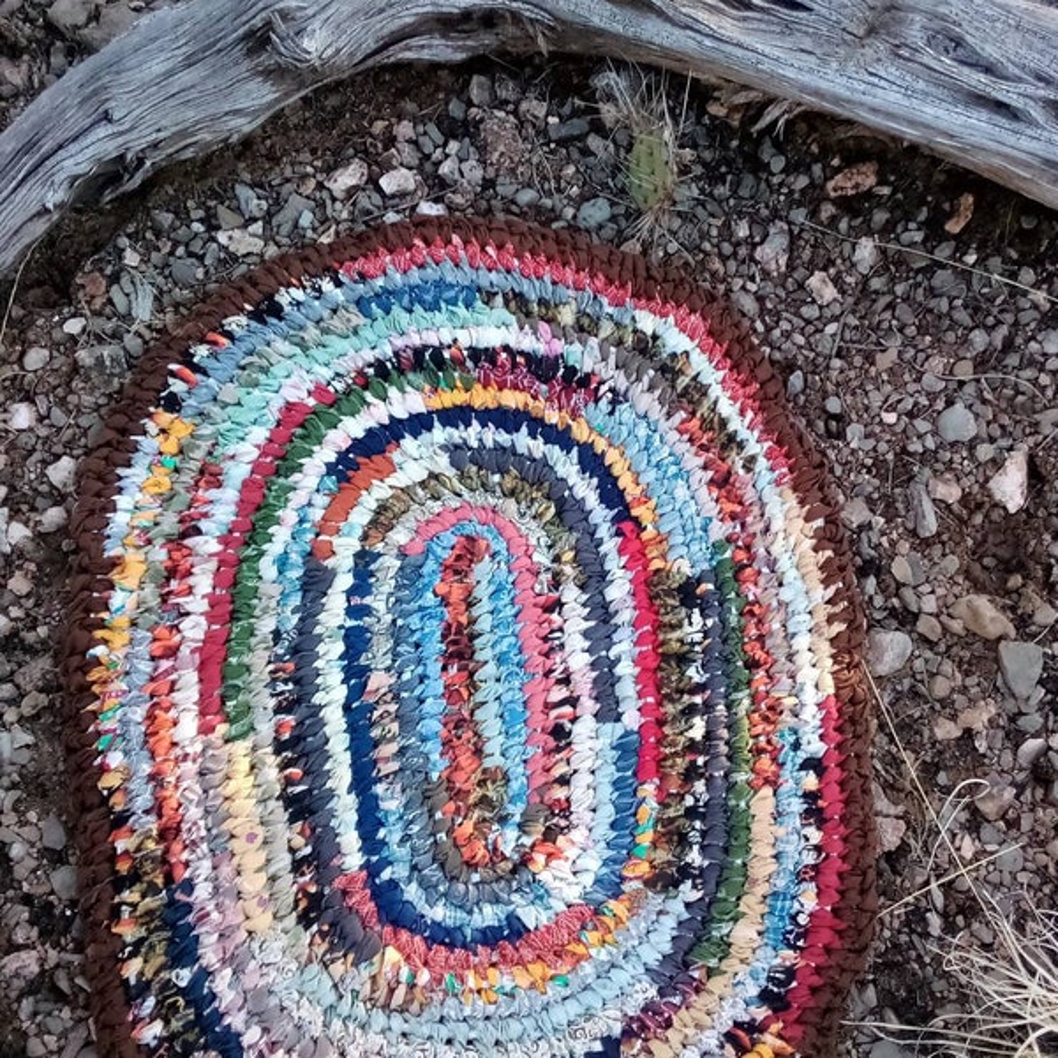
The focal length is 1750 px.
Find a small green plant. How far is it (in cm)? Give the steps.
Pixel: (646, 145)
Endpoints: (632, 66), (655, 249)
Apparent span = √((655 − 632)² + (249 − 66)²) = 184 px
Physical span ≈ 13.1 cm
Distance = focal length × physical span / apparent span = 1750 × 13.1 / 184 = 124.6 cm
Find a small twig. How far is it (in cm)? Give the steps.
Pixel: (931, 256)
Endpoints: (794, 221), (1055, 298)
Apparent span = √((1055 − 794)² + (298 − 221)²) = 272 px
Physical span ≈ 19.8 cm
Distance = focal length × physical span / apparent span = 1750 × 19.8 / 272 = 127.4 cm
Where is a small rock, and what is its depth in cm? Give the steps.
Pixel: (1011, 482)
Endpoints: (1007, 510), (1018, 448)
Apparent span = √((1018 − 1007)² + (510 − 448)²) = 63 px
Physical span ≈ 4.5 cm
Distance = focal length × physical span / apparent span = 1750 × 4.5 / 63 = 125.0 cm
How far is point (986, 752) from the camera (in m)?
1.254
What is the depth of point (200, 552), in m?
1.165
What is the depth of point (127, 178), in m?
1.173
